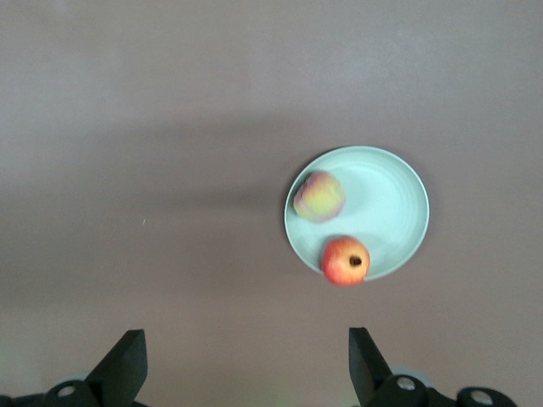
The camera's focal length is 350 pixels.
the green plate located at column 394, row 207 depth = 546 mm.
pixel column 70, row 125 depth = 571 mm.
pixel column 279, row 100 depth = 522 mm.
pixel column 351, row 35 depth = 484 mm.
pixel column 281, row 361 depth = 668 mm.
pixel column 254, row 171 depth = 560 mm.
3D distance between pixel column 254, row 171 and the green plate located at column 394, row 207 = 230 mm.
